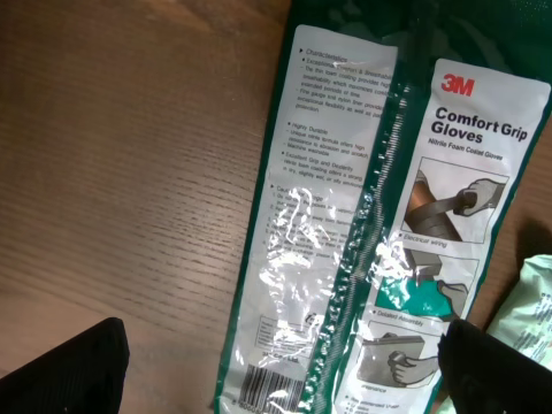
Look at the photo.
Compared with the fingertips, the package at (420, 81) sits off to the side by 7 cm right.
The gap from the gripper tips to the barcode is around 16 cm.
Measured along the approach axis, the fingertips are short of the package at (420, 81) by 11 cm.
